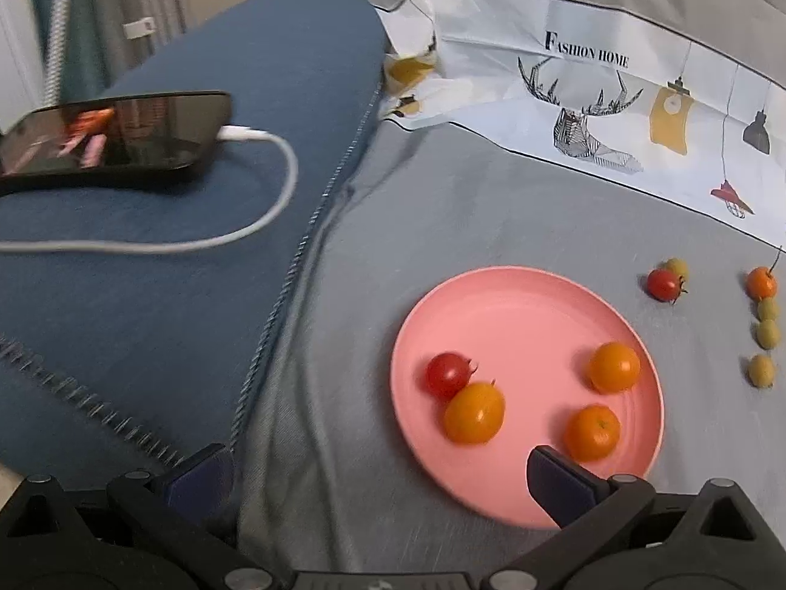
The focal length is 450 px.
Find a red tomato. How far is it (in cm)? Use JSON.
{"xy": [447, 373], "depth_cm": 28.2}
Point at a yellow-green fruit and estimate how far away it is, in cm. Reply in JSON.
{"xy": [760, 368], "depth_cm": 30.3}
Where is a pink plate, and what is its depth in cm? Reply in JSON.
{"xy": [532, 329], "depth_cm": 32.8}
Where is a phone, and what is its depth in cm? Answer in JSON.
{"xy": [161, 138], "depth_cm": 19.2}
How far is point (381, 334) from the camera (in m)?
0.314
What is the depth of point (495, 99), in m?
0.531
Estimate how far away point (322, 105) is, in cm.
32.4
